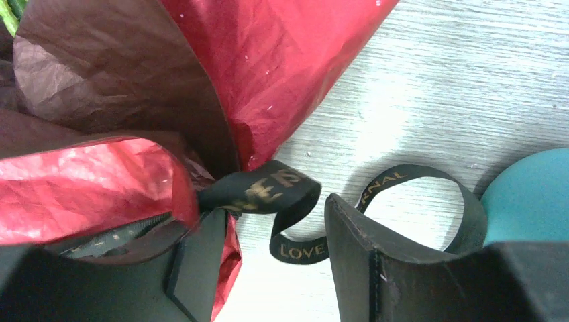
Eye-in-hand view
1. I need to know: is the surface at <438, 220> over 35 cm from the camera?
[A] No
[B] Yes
A
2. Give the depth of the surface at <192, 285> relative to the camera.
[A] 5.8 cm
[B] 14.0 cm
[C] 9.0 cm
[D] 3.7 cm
C
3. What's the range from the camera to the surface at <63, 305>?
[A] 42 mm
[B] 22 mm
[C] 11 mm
A
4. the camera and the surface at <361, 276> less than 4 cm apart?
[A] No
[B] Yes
A
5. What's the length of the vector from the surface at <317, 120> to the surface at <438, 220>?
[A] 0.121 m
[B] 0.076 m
A
